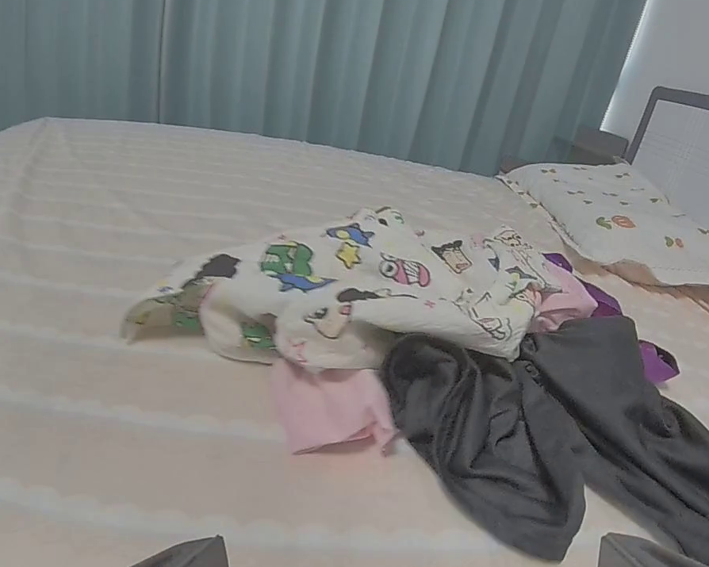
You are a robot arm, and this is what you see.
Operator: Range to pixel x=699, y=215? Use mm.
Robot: 809
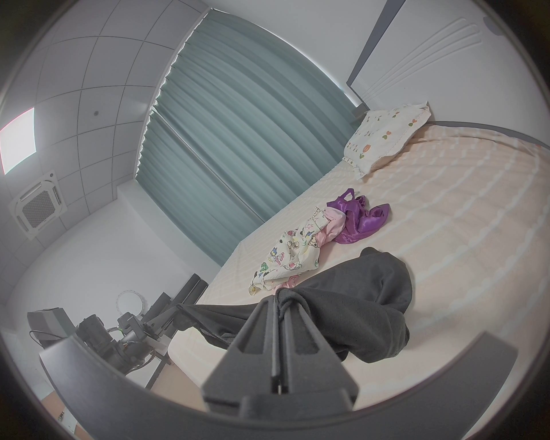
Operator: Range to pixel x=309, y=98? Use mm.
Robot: 1183
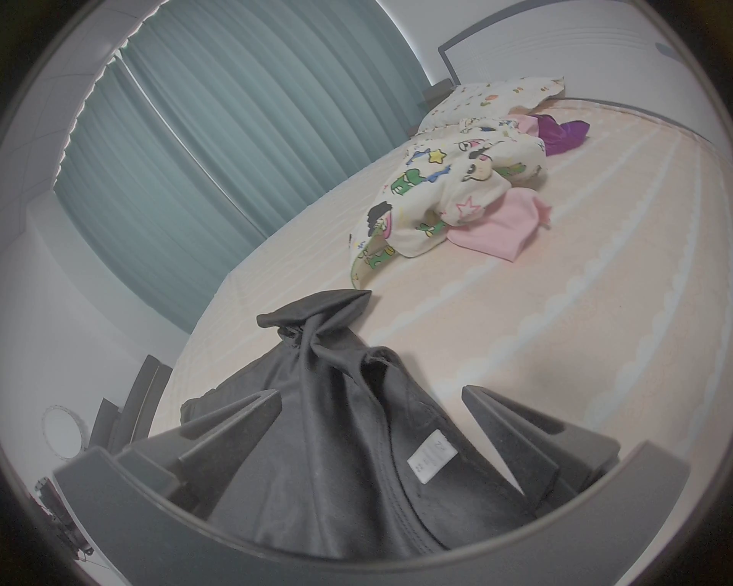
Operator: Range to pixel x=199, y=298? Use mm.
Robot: 1618
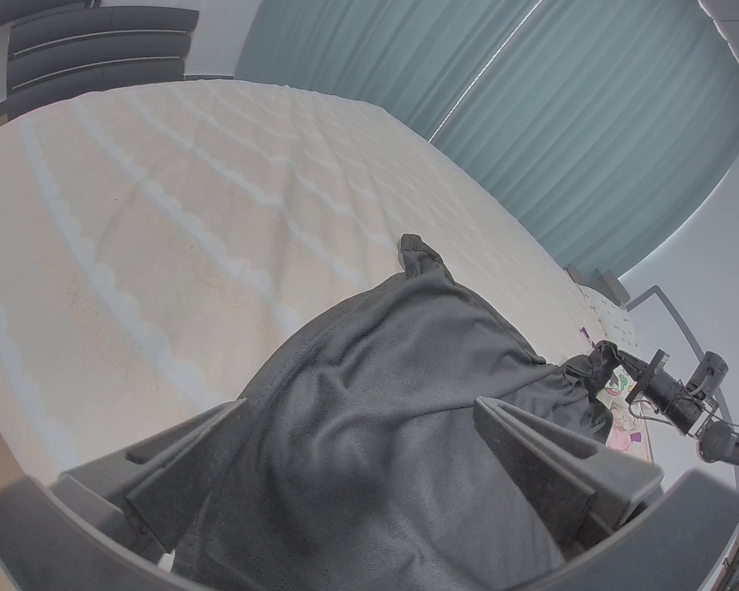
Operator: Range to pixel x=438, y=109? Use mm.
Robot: 1186
